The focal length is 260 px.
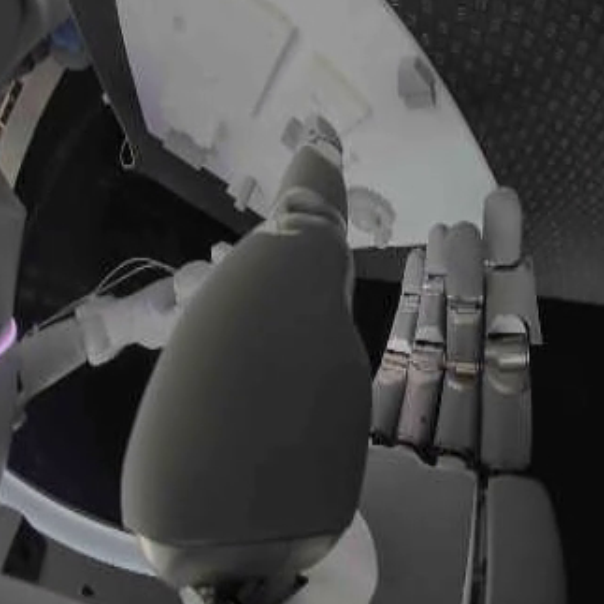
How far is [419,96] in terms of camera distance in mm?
115

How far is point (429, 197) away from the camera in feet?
0.66

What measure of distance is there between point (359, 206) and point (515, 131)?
0.16 m

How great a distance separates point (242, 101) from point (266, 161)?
0.263 ft

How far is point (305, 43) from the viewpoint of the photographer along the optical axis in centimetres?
12.6

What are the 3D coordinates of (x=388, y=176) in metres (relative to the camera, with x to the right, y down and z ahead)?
(0.076, -0.091, 0.205)

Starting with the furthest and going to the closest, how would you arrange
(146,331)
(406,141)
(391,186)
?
(146,331)
(391,186)
(406,141)

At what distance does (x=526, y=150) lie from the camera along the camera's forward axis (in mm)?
105

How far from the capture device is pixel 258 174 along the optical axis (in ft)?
1.00

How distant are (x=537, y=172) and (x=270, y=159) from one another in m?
0.26

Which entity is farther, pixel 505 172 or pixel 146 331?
pixel 146 331

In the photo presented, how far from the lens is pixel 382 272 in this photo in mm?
452

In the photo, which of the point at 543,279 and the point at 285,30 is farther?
the point at 543,279

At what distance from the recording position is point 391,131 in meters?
0.16

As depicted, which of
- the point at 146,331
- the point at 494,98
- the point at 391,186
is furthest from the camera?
the point at 146,331

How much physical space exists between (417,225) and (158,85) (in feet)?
1.04

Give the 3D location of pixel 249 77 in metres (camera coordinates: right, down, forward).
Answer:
(-0.045, -0.137, 0.163)

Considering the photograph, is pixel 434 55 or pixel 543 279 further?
pixel 543 279

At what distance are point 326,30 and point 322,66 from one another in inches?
0.77

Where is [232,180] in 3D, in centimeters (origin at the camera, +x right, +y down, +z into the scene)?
(-10.7, -14.4, 35.6)

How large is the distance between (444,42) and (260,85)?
13.3cm

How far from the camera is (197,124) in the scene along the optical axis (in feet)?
0.83

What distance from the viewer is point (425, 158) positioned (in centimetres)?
16.2
